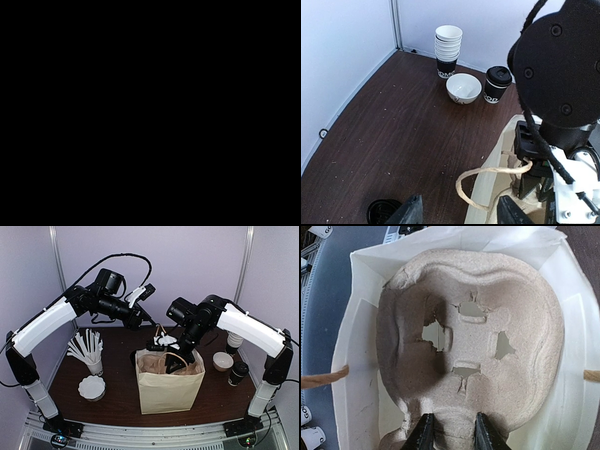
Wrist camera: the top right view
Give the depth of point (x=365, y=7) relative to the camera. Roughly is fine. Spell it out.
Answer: forty-nine centimetres
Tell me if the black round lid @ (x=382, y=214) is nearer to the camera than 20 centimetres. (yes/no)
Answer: no
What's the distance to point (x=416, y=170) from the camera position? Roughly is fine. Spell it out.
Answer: forty-four centimetres
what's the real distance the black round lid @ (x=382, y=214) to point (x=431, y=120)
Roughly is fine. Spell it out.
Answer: thirty-two centimetres
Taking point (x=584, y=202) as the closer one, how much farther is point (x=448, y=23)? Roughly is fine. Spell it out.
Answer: fifty-five centimetres
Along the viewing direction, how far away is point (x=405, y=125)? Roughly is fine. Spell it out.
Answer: fifty-two centimetres
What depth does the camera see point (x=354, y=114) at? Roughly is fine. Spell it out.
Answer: fifty-three centimetres
